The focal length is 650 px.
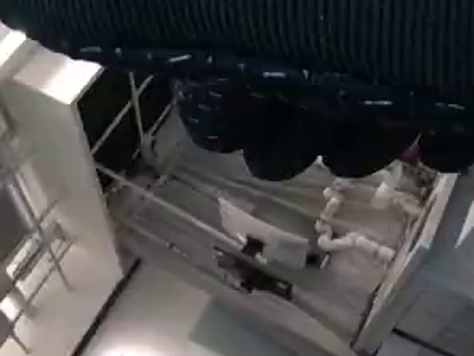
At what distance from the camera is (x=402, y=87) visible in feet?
0.242

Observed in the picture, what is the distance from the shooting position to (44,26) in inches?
3.66

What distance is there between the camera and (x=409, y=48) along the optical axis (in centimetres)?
7.1

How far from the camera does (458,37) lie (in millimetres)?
69

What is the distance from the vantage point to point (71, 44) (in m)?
0.092

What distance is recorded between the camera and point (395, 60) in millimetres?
72

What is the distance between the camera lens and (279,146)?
0.126 metres
